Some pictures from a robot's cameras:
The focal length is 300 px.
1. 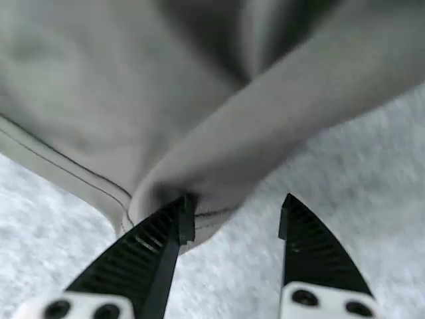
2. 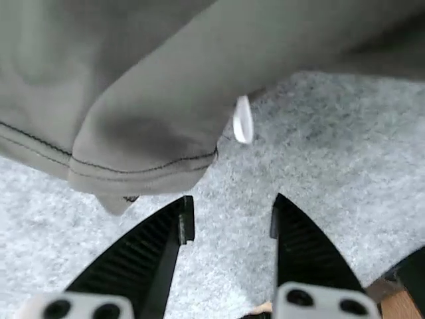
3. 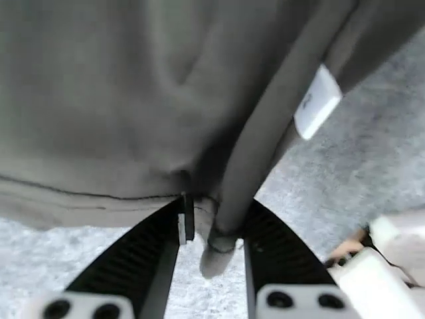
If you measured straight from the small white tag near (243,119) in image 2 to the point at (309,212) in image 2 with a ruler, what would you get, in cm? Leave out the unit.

8.2

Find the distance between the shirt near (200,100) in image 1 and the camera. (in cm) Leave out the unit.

13.6

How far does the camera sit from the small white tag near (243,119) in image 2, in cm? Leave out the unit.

14.4

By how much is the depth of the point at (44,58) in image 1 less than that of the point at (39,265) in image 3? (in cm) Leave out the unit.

2.5

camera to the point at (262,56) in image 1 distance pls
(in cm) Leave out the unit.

12.8

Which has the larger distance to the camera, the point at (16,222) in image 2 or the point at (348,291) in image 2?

point at (16,222) in image 2

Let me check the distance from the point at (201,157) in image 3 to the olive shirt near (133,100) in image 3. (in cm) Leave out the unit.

3.8

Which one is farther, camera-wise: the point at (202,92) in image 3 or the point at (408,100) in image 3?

point at (408,100) in image 3

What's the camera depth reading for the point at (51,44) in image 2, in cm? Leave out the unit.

12.0

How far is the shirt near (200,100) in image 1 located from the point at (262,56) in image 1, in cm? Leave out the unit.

3.2

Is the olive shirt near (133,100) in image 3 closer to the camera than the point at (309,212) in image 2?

Yep

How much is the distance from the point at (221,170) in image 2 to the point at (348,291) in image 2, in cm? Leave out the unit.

9.5

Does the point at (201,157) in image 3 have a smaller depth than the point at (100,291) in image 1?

Nope

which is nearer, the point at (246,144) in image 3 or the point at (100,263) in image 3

point at (100,263) in image 3

